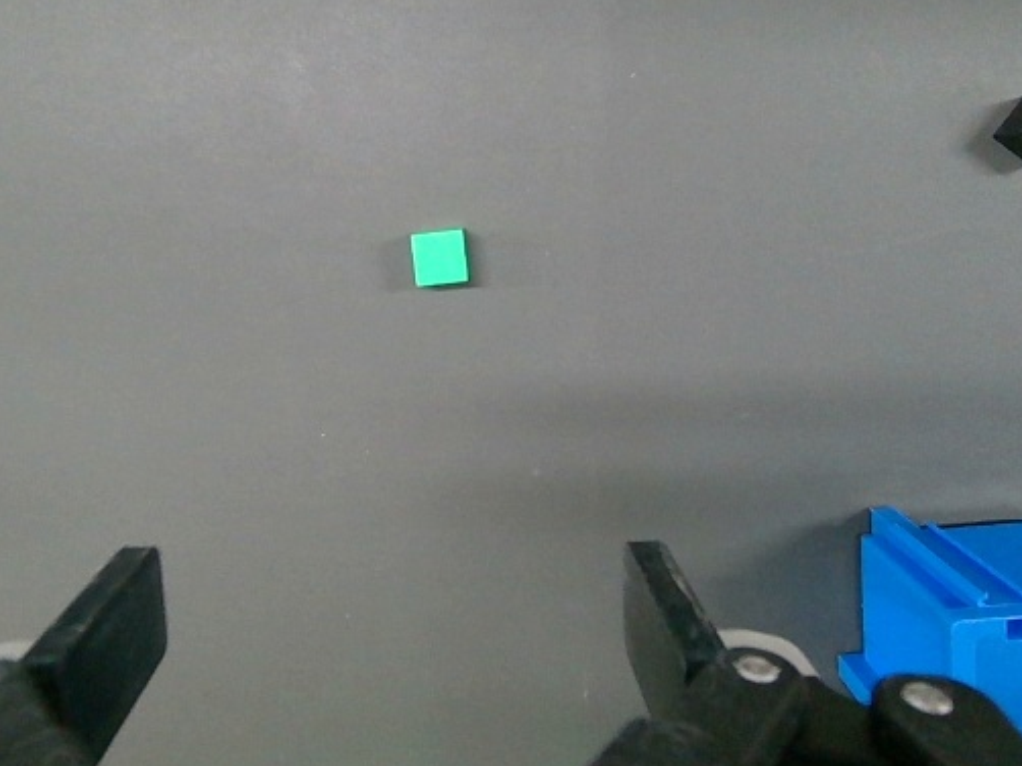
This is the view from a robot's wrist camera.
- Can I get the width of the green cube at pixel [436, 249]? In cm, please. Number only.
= 3.5
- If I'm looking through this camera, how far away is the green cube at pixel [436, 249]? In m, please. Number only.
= 0.541
